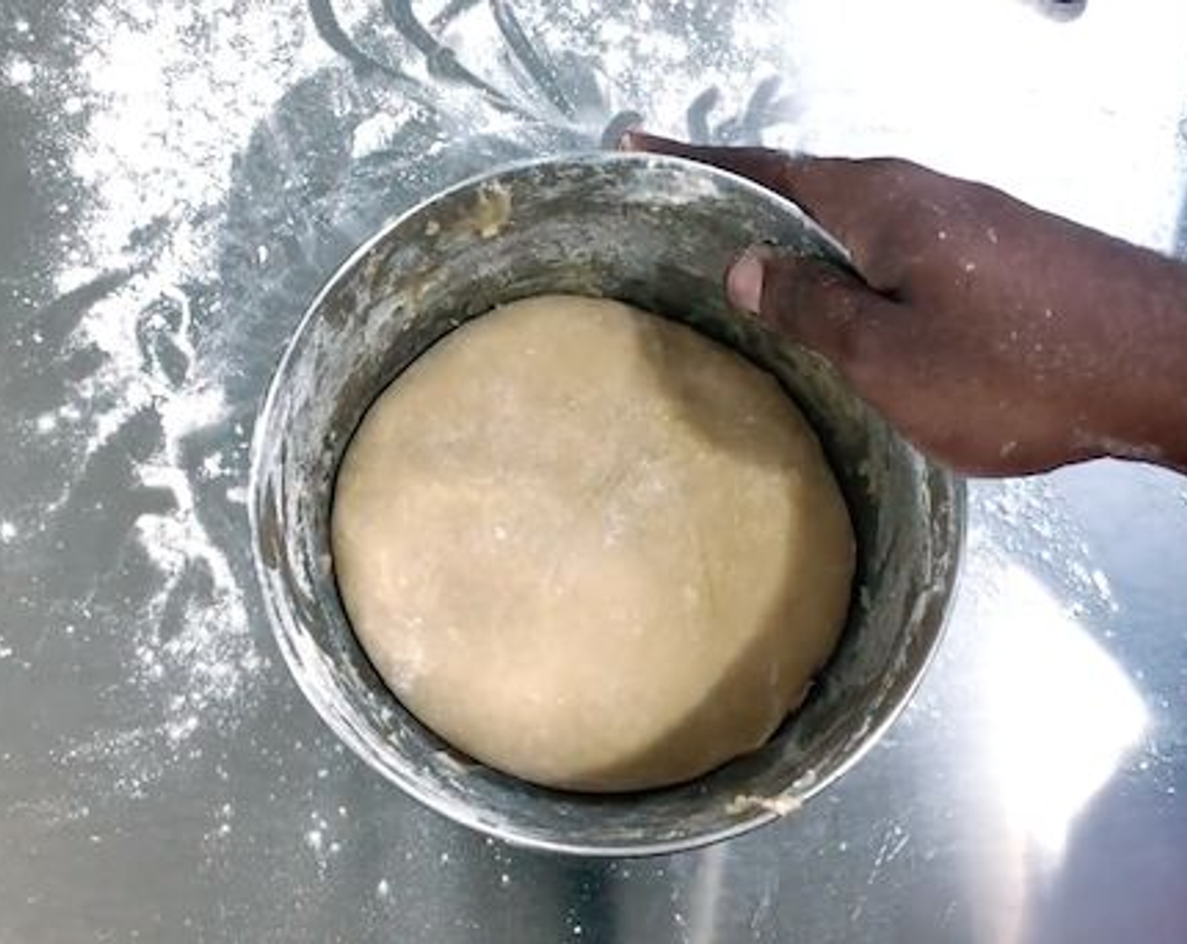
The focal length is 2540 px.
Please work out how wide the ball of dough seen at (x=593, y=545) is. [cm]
17.8
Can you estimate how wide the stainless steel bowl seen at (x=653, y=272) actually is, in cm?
22.9
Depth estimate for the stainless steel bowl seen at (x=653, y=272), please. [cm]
88.4
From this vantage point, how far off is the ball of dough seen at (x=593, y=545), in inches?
33.9
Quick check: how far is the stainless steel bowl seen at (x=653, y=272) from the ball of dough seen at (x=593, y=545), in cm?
9.9
